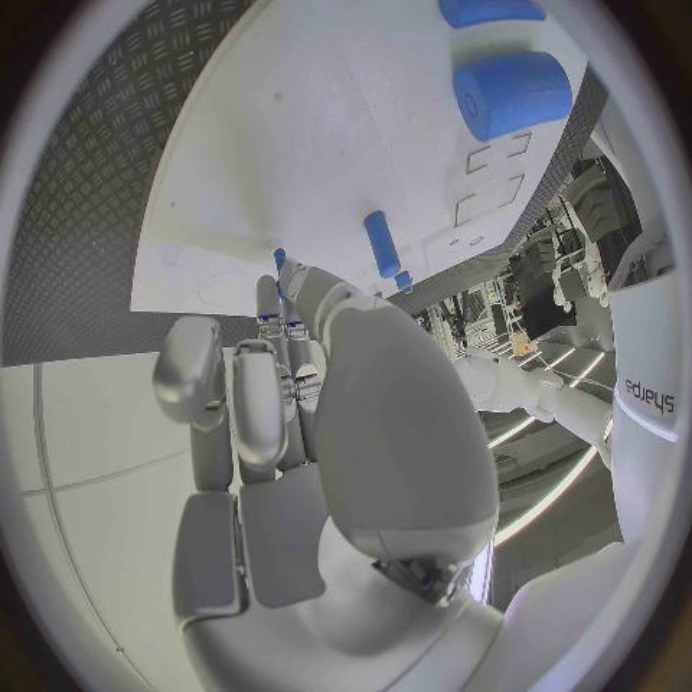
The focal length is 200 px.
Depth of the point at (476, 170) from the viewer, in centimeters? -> It's about 9.7 centimeters away.
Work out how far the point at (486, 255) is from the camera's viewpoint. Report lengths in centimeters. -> I'd estimate 31.0 centimeters.
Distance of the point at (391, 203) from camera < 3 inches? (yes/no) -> no
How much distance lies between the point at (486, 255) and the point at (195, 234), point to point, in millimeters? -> It's about 452 millimeters.
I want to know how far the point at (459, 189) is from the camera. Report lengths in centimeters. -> 11.3 centimeters.
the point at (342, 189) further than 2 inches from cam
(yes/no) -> yes
